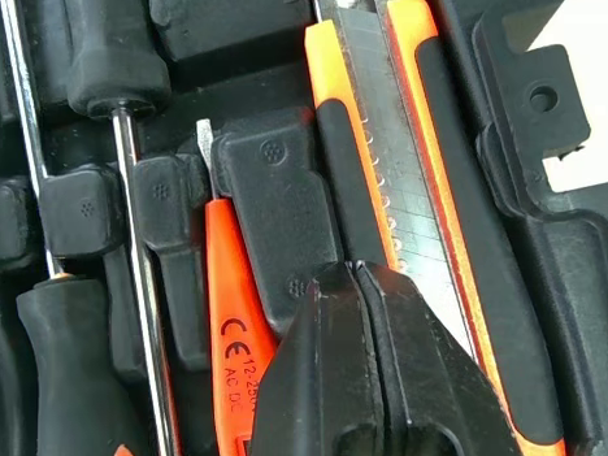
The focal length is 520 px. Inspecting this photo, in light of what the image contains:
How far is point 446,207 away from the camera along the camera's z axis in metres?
0.10

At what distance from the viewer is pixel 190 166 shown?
11.3 cm

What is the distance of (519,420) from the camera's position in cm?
9.7

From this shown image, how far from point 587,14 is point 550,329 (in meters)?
0.07

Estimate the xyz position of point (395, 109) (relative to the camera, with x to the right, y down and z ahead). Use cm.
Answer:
(1.9, -2.5, 10.9)

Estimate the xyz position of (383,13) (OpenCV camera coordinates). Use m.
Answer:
(0.017, -0.046, 0.112)

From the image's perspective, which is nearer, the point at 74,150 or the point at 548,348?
the point at 548,348

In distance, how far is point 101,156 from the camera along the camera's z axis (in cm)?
13.1

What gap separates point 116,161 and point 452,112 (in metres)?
0.08

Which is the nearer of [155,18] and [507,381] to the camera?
[507,381]

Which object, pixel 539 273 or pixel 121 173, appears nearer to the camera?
pixel 539 273

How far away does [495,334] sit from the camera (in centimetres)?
10.0

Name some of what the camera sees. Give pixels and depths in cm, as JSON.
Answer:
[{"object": "tester pen", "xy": [229, 331], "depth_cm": 10.7}, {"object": "utility knife", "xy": [417, 161], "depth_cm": 10.7}]

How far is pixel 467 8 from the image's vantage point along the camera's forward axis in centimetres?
10.6

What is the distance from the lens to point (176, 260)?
113 mm

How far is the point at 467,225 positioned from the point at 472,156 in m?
0.01

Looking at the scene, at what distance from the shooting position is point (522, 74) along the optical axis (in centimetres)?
9.7

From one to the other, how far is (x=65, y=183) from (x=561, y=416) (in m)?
0.12
